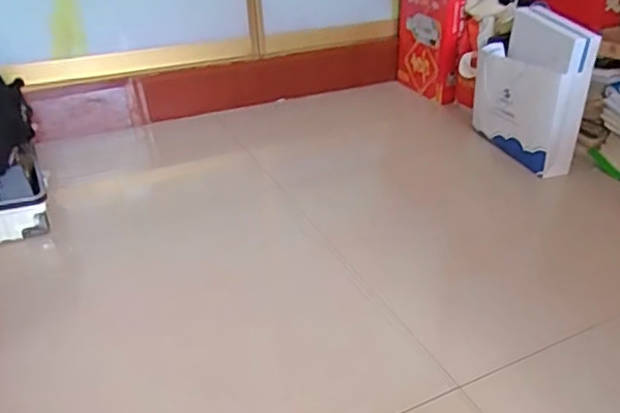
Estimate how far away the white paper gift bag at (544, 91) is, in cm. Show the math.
Endpoints: (549, 9), (513, 158)
Physical size ≈ 39.0 cm
Apparent size = √((549 - 513)² + (158 - 9)²) = 153 px
Focal length ≈ 580 px
Depth = focal length · physical size / apparent size = 580 · 39.0 / 153 = 147.8 cm
